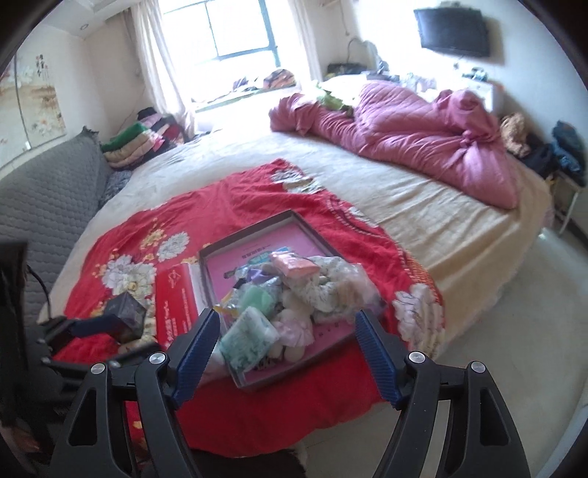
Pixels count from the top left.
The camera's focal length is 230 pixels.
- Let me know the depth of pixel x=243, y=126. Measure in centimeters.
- 156.0 centimeters
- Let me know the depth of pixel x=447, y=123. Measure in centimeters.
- 56.3 centimeters
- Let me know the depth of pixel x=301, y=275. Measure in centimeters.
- 27.1 centimeters
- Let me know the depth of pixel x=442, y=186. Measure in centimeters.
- 51.5 centimeters
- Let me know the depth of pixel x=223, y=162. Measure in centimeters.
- 96.1 centimeters
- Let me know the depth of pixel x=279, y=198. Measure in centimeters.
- 56.6 centimeters
